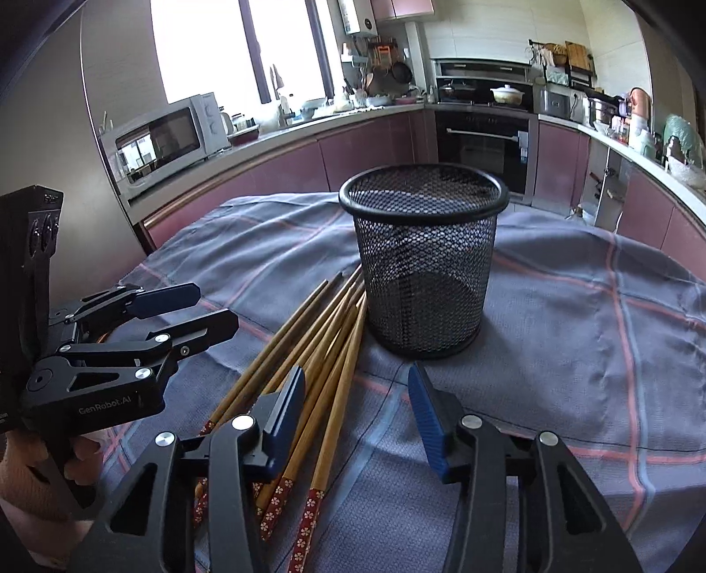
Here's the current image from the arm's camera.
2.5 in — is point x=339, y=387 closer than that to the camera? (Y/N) N.
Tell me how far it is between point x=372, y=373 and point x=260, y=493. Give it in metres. 0.098
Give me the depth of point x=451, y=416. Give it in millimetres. 80
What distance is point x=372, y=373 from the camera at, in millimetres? 162
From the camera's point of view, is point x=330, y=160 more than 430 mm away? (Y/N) Y.
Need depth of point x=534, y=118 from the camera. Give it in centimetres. 126.4
